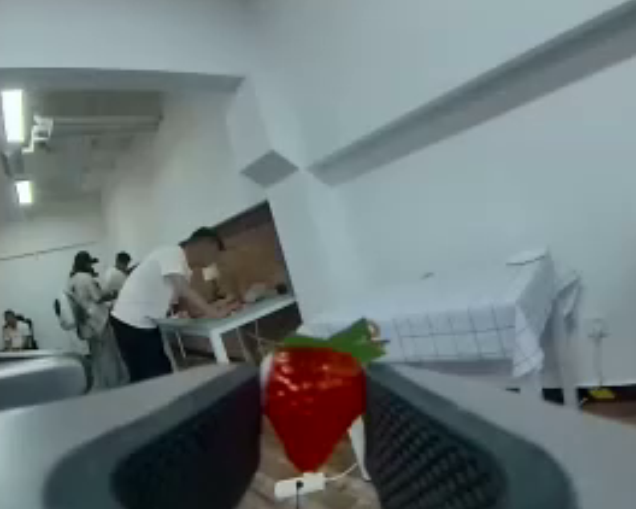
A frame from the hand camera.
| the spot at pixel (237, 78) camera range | 79.1 in |
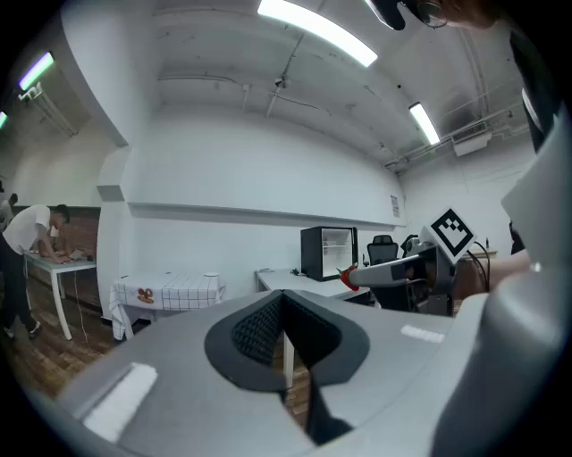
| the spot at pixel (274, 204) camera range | 65.4 in |
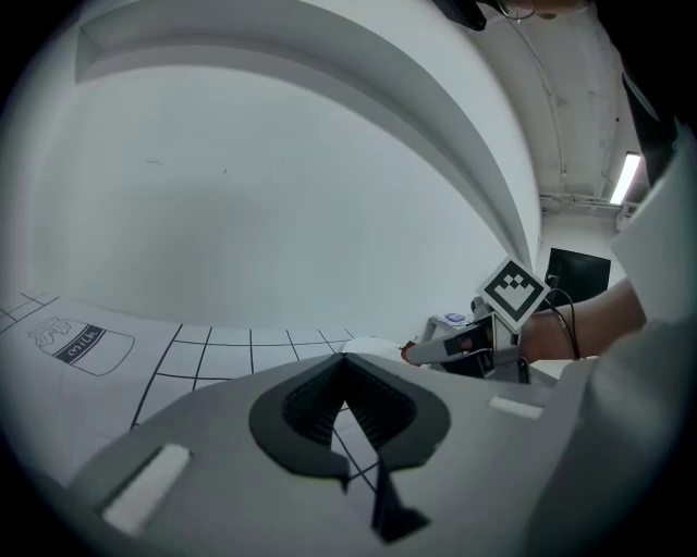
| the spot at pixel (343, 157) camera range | 14.3 in |
